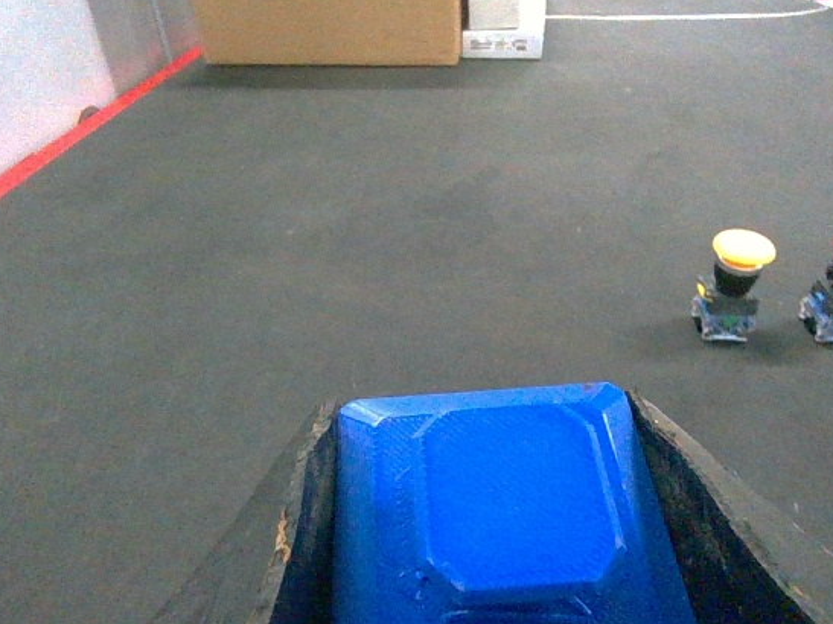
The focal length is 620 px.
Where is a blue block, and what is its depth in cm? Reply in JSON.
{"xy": [500, 513], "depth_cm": 7.6}
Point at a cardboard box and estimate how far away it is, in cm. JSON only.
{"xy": [521, 41], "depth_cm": 105.5}
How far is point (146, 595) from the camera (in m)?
0.321
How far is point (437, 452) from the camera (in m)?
0.081
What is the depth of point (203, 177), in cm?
73.7
